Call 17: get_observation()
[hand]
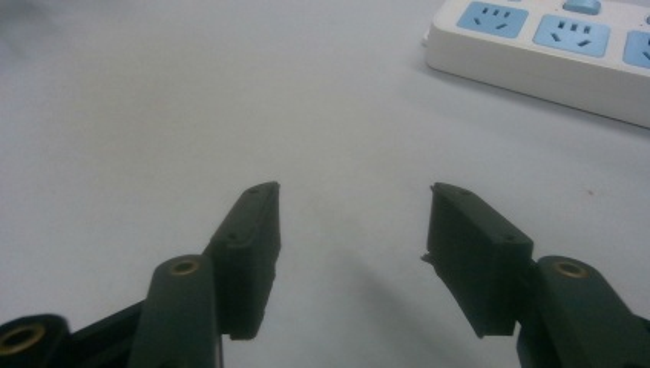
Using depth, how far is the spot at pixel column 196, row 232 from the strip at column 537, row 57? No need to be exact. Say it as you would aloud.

Twenty centimetres

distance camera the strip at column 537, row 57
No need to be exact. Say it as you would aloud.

Eighteen centimetres

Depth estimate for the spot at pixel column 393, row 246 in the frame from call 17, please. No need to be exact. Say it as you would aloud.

Fifteen centimetres

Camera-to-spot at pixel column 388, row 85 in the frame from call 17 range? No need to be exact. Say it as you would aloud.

Twenty-one centimetres

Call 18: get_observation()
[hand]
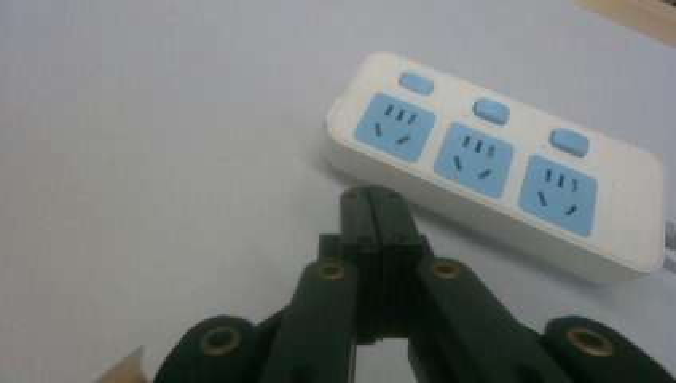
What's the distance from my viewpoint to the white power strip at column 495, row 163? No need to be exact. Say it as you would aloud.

Seventeen centimetres

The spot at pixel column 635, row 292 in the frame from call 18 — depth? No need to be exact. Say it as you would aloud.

Eighteen centimetres

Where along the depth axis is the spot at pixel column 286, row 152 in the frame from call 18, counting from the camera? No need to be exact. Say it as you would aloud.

Twenty centimetres

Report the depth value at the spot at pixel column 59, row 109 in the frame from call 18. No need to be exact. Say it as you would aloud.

Twenty centimetres

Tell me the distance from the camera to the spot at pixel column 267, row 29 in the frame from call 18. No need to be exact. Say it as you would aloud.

Twenty-four centimetres

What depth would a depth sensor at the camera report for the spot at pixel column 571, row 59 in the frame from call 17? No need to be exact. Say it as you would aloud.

Seventeen centimetres

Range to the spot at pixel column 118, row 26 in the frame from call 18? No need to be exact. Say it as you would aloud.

Twenty-three centimetres

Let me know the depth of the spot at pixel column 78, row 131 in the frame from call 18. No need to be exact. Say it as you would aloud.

Twenty centimetres

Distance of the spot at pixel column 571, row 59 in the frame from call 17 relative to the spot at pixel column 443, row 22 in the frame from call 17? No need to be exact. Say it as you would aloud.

Seven centimetres

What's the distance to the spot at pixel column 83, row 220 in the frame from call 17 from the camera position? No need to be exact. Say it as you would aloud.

Sixteen centimetres

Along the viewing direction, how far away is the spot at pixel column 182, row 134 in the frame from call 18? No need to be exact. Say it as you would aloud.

Twenty centimetres

